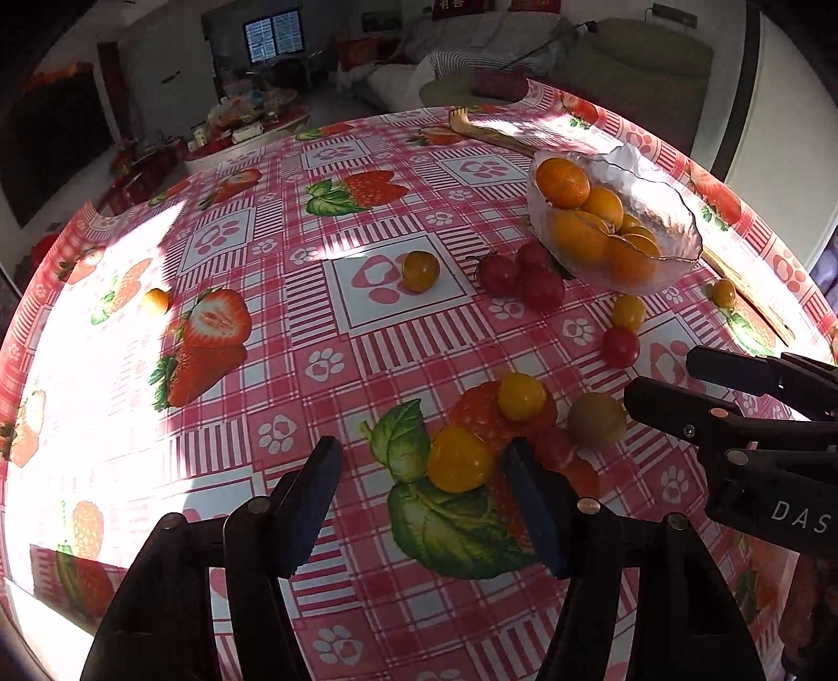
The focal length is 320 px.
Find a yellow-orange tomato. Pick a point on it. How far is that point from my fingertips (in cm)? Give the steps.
Where the fingertips would meet: at (421, 442), depth ~ 13.1 cm
Yellow-orange tomato: at (420, 268), depth ~ 16.3 cm
Forward = object depth - fingertip depth = 16.3 - 13.1 = 3.2 cm
Right of the fingertips ~ -0.1 cm
Down from the fingertips ~ -8.1 cm
Distance = sqrt(forward**2 + right**2 + down**2) = sqrt(3.2**2 + (-0.1)**2 + (-8.1)**2) = 8.7 cm
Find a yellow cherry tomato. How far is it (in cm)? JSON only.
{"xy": [461, 462], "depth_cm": 10.6}
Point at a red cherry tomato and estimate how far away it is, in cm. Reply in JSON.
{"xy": [621, 346], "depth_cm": 13.2}
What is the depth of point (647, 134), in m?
0.249
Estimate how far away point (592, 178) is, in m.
0.195
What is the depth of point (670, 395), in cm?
9.4
